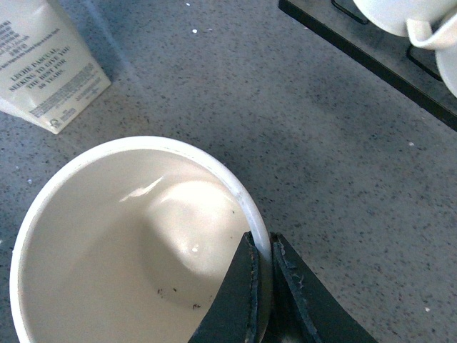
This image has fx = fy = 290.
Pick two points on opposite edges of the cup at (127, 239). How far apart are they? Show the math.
Real size ≈ 8.8 cm
Edges: (16, 239), (268, 239)
Size in pixels = 268 − 16 = 252 px
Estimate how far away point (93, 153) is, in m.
0.097
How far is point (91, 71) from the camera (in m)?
0.241
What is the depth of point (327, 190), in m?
0.231
